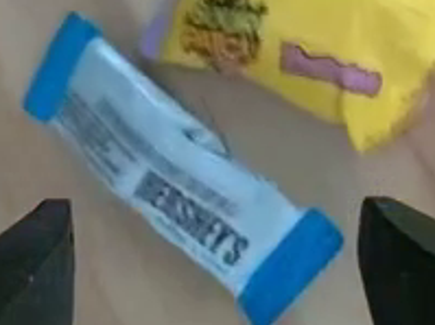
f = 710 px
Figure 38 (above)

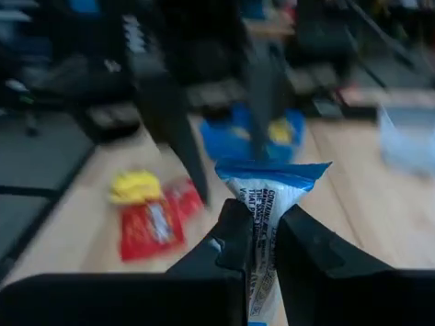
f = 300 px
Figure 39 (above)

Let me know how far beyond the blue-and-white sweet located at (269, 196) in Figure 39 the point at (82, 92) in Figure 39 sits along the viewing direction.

9.5cm

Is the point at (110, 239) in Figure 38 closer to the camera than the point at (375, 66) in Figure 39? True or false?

true

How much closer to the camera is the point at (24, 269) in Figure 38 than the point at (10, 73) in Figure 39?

54.8cm

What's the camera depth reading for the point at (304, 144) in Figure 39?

53.4cm

